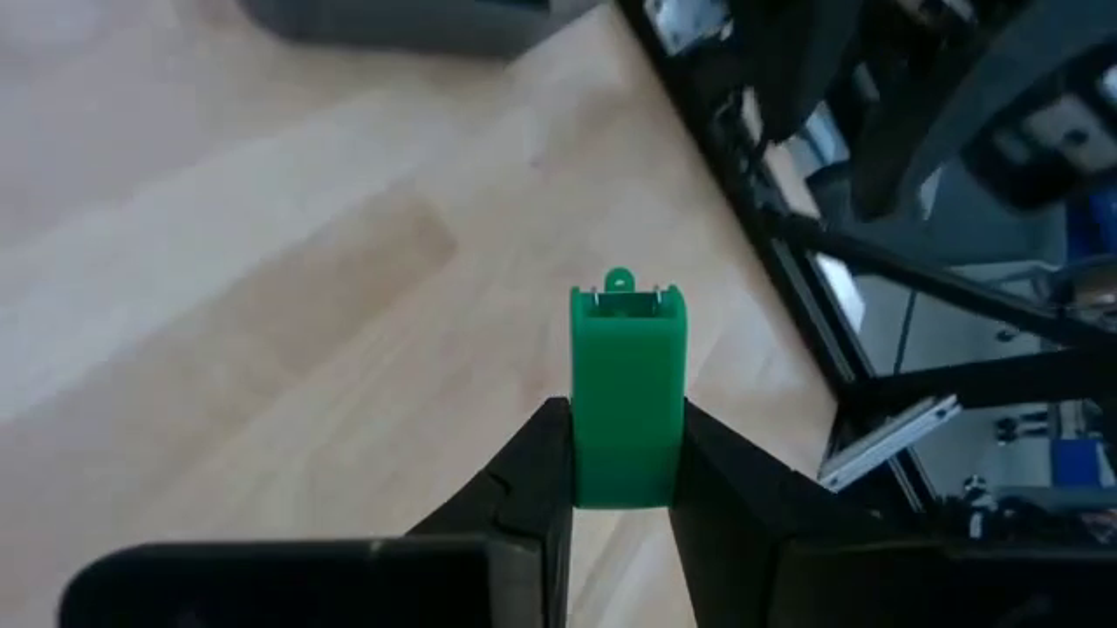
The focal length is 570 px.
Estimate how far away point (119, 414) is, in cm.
19.5
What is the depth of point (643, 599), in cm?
34.5
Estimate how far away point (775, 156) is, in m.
0.574
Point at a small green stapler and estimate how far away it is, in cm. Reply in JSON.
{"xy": [623, 365], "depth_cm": 8.6}
